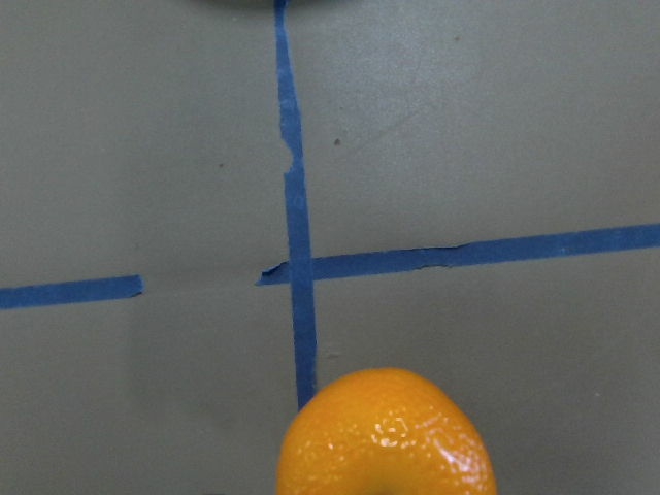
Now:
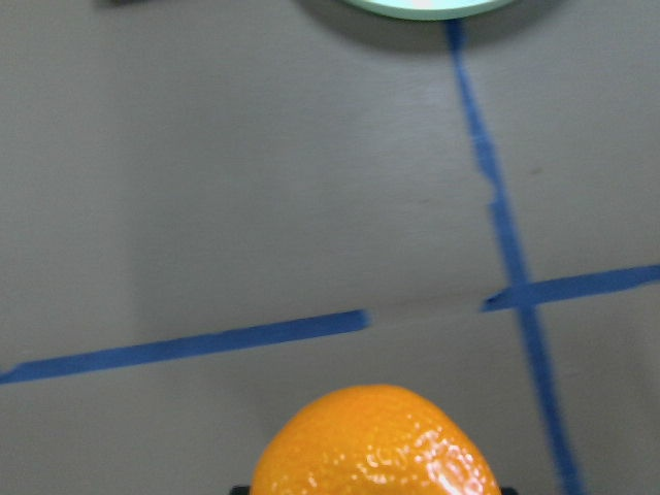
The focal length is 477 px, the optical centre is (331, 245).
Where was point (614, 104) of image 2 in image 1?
[426, 81]
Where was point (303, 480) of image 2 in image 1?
moved
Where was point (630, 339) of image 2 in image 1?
[399, 326]
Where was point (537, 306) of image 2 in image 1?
[313, 283]
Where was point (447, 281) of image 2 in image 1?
[228, 248]
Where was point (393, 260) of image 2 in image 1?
[178, 222]
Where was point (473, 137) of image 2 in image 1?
[280, 102]
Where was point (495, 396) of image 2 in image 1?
[255, 372]
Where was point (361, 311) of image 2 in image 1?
[138, 277]
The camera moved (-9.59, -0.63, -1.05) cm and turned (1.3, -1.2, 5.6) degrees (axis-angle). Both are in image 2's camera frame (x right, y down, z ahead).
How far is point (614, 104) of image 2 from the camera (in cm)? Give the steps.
Match in image 1: (426, 81)
Lens distortion: small
Corrected for the turn = (426, 81) rotated by (-1.3, 1.2, -5.6) degrees = (420, 83)
Shift in x = 420 − 614 = -194 px
Pixels from centre = 420 − 331 = 89 px
Depth = (focal length × move right − pixels from centre × move ahead) / shift = (477 × (-9.59) − 89 × (-1.05)) / (-194) = (-4574.43 − (-93.45)) / (-194) = -4480.98 / (-194) = 23.1 cm
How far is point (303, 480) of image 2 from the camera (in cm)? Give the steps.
Match in image 1: it moved, so can't triangulate
Depth by eye ≈ 13.5 cm
